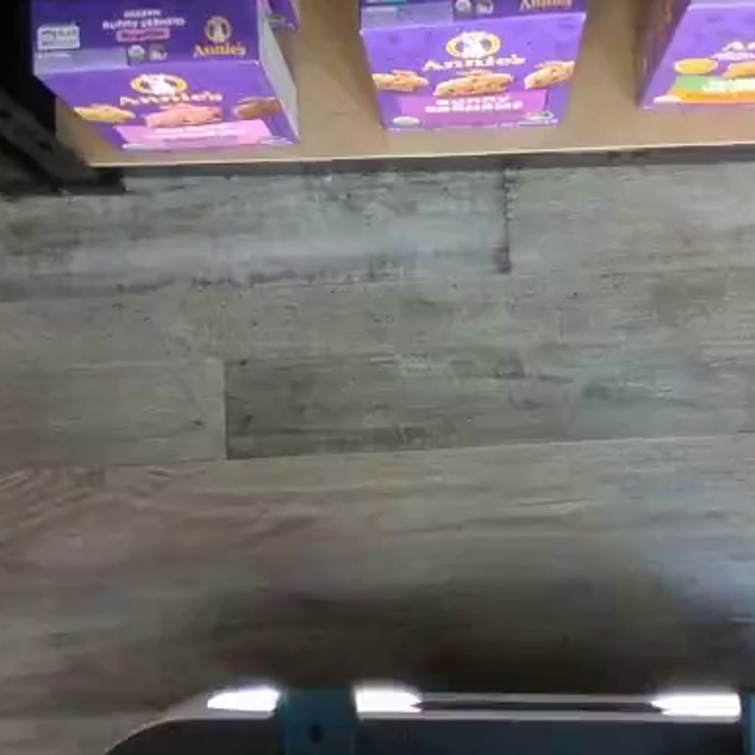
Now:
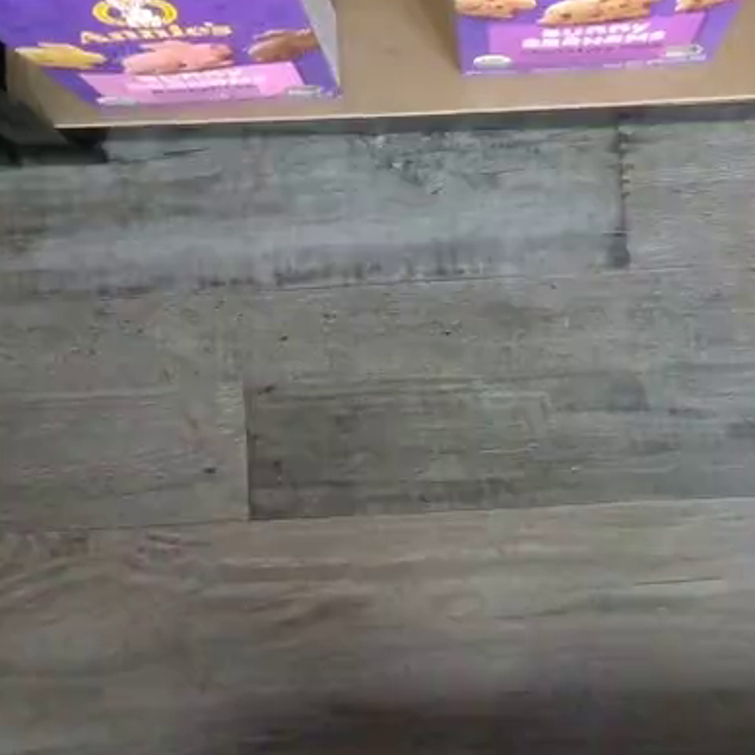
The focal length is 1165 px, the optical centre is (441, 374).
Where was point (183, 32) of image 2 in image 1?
[189, 97]
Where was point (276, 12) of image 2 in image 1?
[252, 86]
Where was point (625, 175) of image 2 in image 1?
[509, 206]
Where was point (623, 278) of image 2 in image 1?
[507, 281]
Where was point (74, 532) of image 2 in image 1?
[94, 468]
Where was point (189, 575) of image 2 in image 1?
[180, 500]
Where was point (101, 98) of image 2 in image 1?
[126, 144]
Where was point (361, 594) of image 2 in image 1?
[310, 514]
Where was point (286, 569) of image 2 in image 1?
[254, 495]
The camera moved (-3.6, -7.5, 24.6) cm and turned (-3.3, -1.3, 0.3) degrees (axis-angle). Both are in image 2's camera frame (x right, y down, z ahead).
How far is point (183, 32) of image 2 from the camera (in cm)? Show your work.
Match in image 1: (189, 97)
Lens distortion: small
Corrected for the turn = (189, 97) rotated by (3.3, 1.3, -0.3) degrees = (211, 28)
Disparity in x = 211 − 183 = 28 px
Pixels from centre = 211 − 441 = -230 px
Depth = (focal length × move right − pixels from centre × move ahead) ÷ disparity = (1165 × (-3.6) − (-230) × 24.6) ÷ 28 = (-4194 − (-5658)) ÷ 28 = 1464 ÷ 28 = 52.3 cm
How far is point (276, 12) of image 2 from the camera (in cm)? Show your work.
Match in image 1: (252, 86)
Lens distortion: small
Corrected for the turn = (252, 86) rotated by (3.3, 1.3, -0.3) degrees = (275, 16)
Disparity in y = 16 − 12 = 4 px, too small to triangulate
Depth ≈ 50.4 cm
